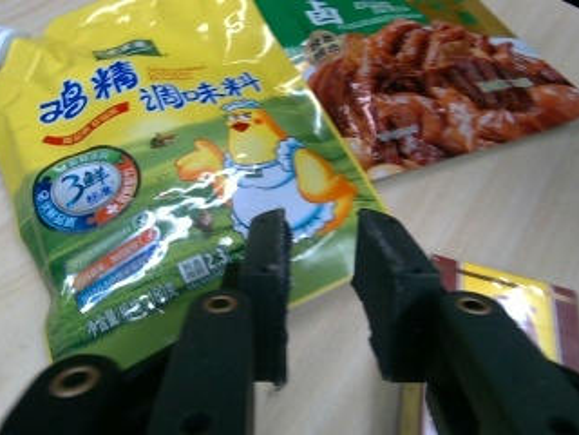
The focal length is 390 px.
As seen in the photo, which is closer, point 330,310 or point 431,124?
point 330,310

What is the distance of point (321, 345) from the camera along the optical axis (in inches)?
6.11

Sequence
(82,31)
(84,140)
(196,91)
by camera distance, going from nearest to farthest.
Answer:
(84,140) < (196,91) < (82,31)

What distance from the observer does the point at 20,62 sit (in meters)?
0.190

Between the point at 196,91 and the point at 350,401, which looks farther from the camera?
the point at 196,91

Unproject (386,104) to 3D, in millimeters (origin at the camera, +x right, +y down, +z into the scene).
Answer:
(51, -60, 208)

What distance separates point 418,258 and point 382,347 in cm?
2.0

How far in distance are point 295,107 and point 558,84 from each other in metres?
0.166

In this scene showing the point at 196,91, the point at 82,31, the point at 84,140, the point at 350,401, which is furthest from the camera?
the point at 82,31

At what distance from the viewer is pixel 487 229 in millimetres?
190

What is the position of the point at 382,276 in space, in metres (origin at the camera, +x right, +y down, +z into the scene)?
(0.020, 0.012, 0.083)

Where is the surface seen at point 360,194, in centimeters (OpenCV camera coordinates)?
(3.2, -1.0, 17.7)

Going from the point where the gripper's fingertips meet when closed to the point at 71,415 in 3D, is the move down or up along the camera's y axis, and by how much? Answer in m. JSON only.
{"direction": "down", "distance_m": 0.018}

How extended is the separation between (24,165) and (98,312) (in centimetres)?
7.4

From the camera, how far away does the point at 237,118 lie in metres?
0.180

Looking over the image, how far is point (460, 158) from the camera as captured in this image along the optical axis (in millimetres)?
210

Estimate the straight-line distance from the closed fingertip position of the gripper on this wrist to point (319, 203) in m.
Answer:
0.052

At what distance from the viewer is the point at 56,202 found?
0.495 feet

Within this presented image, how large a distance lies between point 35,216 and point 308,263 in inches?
4.22

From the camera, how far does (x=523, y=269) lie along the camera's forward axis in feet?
0.594

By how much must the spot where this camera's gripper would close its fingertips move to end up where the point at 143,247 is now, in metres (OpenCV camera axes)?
(-0.062, 0.003, 0.030)

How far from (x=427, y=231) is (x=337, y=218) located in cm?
5.1

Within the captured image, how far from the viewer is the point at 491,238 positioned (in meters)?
0.188

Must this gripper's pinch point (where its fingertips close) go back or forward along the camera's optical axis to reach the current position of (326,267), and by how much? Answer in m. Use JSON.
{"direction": "forward", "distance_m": 0.042}

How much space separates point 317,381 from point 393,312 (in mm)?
84

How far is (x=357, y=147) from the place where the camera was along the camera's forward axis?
0.651ft

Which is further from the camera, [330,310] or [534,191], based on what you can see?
[534,191]
